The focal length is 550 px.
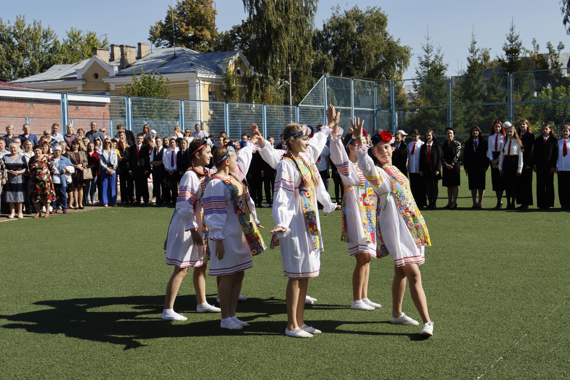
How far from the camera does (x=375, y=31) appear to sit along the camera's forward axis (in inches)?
1930

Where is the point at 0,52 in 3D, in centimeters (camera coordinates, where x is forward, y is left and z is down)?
(5750, 2990, -1444)

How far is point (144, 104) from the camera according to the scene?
19125mm

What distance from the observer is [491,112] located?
922 inches

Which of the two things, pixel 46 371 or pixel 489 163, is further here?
pixel 489 163

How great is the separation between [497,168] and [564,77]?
1071 centimetres

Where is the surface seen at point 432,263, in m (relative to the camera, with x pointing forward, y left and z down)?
(7.52, -2.03, 1.02)

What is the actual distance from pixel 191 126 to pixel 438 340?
57.1ft

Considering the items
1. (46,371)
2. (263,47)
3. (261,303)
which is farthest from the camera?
(263,47)

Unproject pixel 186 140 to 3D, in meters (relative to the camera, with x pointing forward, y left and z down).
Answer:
(15.62, 2.81, -1.41)

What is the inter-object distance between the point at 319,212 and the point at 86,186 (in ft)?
22.9

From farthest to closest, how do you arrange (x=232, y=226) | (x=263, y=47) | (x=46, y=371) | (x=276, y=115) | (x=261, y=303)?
1. (x=263, y=47)
2. (x=276, y=115)
3. (x=261, y=303)
4. (x=232, y=226)
5. (x=46, y=371)

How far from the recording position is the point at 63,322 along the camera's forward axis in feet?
17.9

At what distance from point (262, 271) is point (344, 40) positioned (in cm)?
4453

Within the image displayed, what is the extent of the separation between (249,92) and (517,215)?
1162 inches

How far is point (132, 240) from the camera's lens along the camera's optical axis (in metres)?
10.1

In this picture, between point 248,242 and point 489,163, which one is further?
point 489,163

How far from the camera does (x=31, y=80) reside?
46469 millimetres

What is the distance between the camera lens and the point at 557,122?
859 inches

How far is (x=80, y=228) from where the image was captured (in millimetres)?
11711

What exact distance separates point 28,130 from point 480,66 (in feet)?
93.3

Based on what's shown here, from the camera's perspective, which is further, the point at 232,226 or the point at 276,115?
the point at 276,115

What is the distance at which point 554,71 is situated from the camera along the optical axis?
2212cm
